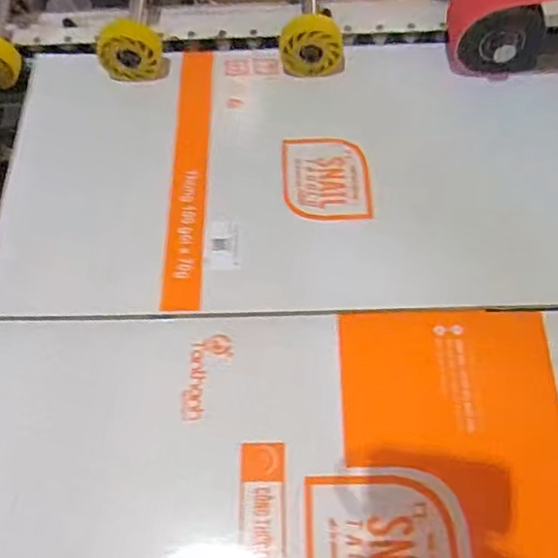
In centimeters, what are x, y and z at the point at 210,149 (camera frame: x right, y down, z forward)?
(-8.2, -15.5, 71.1)

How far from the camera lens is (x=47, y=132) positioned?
2.622ft

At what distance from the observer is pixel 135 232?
36.71 inches

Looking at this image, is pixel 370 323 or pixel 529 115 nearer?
pixel 370 323

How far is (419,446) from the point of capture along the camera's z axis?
0.567 metres

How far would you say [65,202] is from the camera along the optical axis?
85.6cm

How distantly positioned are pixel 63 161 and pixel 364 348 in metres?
0.510

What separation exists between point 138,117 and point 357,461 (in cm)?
58.4

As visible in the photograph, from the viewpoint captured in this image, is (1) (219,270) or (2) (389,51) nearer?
(1) (219,270)

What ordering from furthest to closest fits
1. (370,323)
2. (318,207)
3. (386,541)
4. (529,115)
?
1. (529,115)
2. (318,207)
3. (370,323)
4. (386,541)

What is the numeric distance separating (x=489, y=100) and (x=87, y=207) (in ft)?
1.895

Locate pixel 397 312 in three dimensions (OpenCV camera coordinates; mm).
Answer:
(123, 35, 625)

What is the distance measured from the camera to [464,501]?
0.550m

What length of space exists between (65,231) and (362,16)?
0.512 m

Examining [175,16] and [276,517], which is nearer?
[276,517]

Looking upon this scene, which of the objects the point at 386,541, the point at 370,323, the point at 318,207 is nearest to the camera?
the point at 386,541

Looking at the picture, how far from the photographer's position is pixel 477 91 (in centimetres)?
77.1

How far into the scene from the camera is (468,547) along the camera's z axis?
1.755 ft

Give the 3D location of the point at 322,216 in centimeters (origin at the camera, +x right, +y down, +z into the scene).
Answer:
(4.9, -7.1, 68.2)

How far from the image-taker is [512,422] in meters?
0.577

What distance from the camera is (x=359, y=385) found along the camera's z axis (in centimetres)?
59.2

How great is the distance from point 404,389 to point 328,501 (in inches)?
5.05

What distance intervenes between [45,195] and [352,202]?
0.440m
